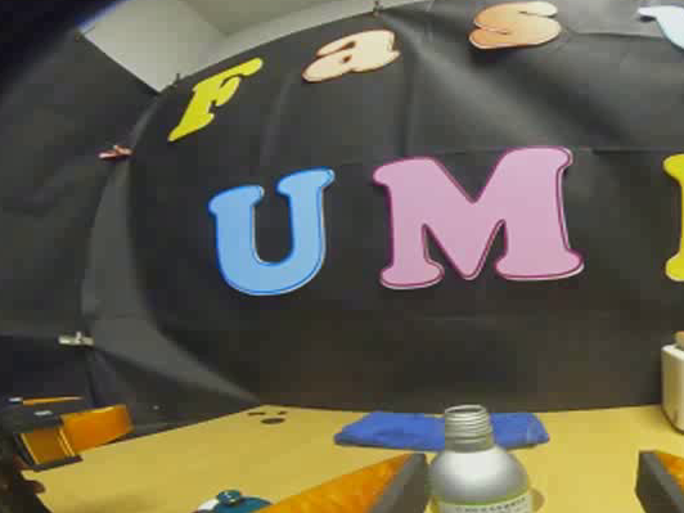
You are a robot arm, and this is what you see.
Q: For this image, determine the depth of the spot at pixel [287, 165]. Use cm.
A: 98.1
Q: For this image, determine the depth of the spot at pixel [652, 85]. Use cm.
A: 62.7
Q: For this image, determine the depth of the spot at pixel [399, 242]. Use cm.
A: 80.4
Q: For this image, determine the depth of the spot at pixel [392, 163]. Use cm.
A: 83.8
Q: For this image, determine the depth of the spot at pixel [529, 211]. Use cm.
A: 69.6
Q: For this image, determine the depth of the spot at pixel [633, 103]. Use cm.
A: 64.0
